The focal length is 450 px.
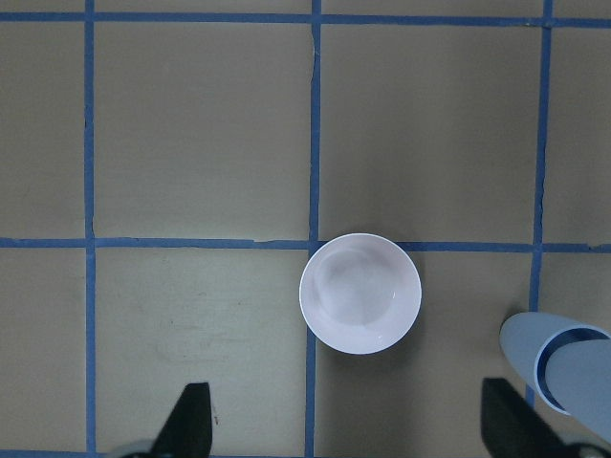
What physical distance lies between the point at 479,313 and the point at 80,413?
451 millimetres

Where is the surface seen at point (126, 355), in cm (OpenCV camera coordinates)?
(-19.5, 13.8, 49.3)

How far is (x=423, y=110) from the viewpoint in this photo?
0.468 metres

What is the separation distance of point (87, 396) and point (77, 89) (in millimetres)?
332

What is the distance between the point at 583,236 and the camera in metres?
0.473

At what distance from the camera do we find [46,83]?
0.473 m

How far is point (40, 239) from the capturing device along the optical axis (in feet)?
1.596

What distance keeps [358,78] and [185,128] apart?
0.617ft

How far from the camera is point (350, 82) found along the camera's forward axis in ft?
1.534

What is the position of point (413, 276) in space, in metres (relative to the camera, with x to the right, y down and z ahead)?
(0.106, 0.047, 0.439)

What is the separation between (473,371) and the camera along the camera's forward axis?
1.591 ft

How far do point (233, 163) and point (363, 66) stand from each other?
0.557 ft

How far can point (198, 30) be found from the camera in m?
0.466

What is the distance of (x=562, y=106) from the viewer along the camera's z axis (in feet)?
1.524

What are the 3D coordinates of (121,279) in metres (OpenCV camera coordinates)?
(-0.198, 0.055, 0.488)

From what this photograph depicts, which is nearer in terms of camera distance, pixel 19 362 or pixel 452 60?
pixel 452 60

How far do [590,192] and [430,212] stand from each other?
171 mm

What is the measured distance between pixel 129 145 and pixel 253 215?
5.92 inches

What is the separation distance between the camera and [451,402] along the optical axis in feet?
1.600
